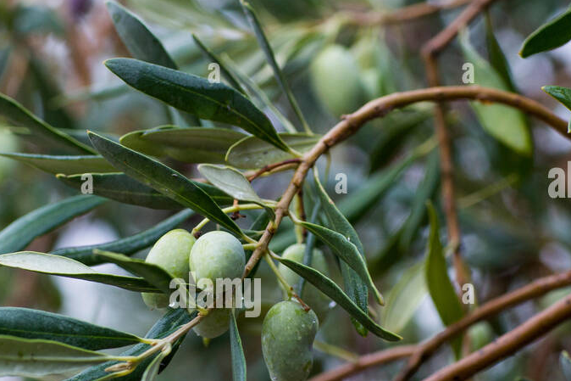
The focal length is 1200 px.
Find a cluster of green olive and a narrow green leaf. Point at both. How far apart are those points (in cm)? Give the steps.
Cluster of green olive: pixel (218, 299), depth: about 26.3 cm
Narrow green leaf: pixel (8, 324), depth: about 27.6 cm
Offset in the image plane: about 4.8 cm
Depth offset = 27.6 - 26.3 = 1.3 cm
Straight-line distance = sqrt(offset in the image plane^2 + depth offset^2) = sqrt(4.8^2 + 1.3^2) = 5.0 cm
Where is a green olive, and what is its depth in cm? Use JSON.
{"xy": [288, 343], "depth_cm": 27.6}
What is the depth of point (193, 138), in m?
0.310
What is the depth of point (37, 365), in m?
0.267
